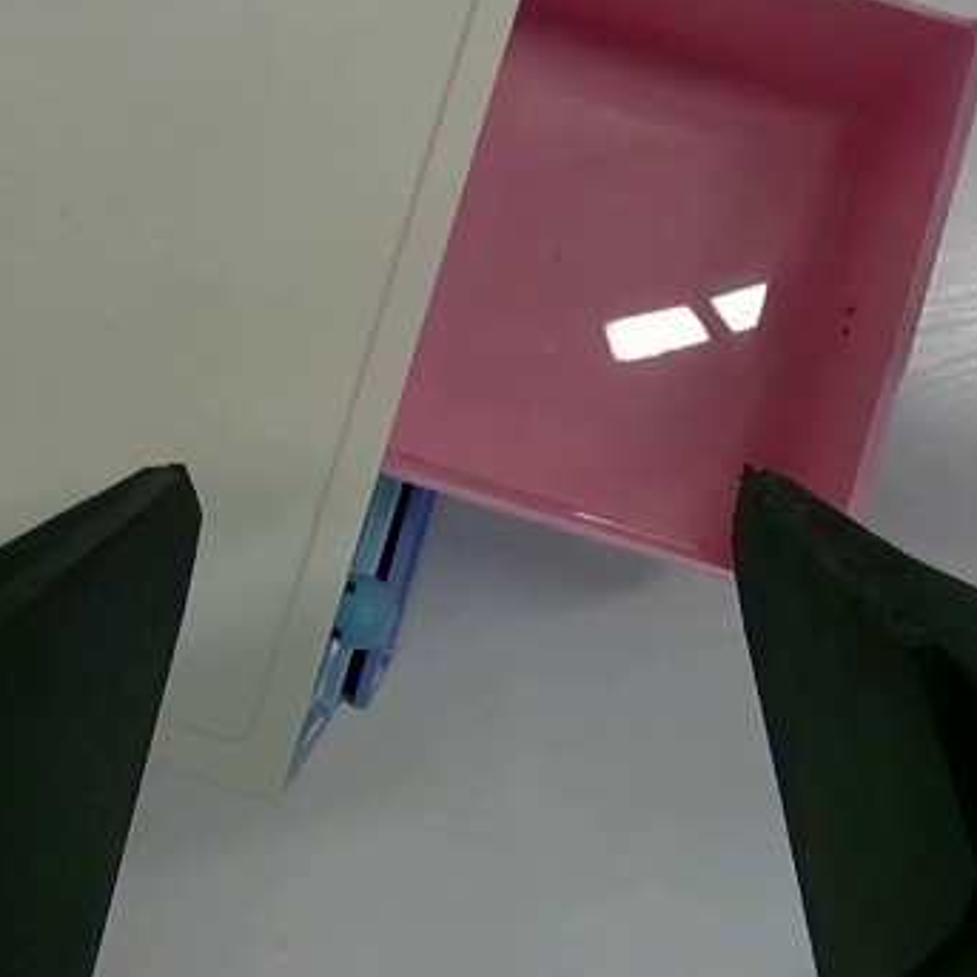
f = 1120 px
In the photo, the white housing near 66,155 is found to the left of the gripper.
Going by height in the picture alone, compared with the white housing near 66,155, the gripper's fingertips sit lower.
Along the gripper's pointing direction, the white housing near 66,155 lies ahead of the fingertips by 4.9 inches.
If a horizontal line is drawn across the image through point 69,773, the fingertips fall above it.
